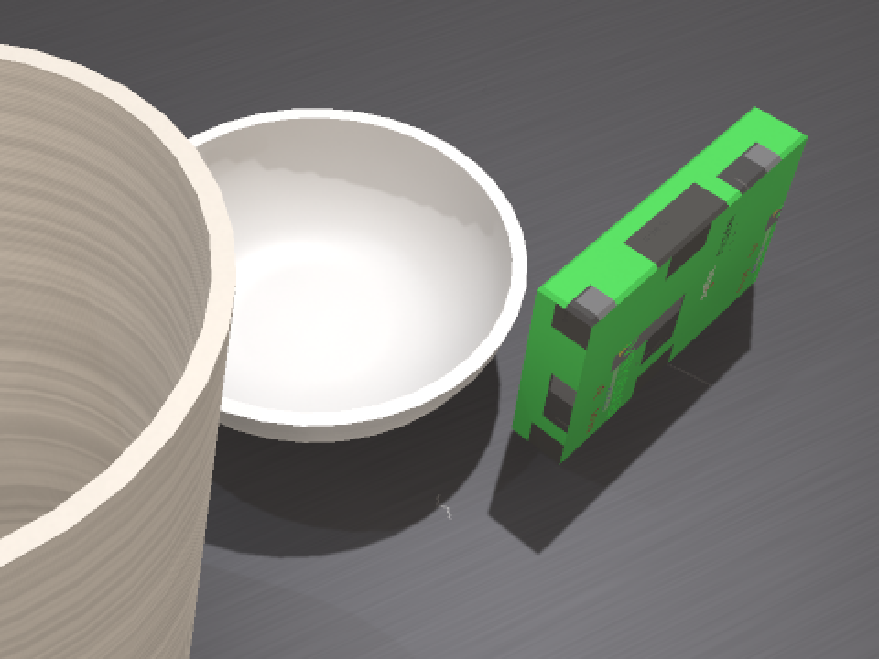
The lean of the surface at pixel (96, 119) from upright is 8°.
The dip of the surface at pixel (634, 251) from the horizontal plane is 0°.
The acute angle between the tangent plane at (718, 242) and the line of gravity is 0°.
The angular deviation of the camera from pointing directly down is 39°.
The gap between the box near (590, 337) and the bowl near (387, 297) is 5 millimetres.
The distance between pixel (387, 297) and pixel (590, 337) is 64 millimetres.
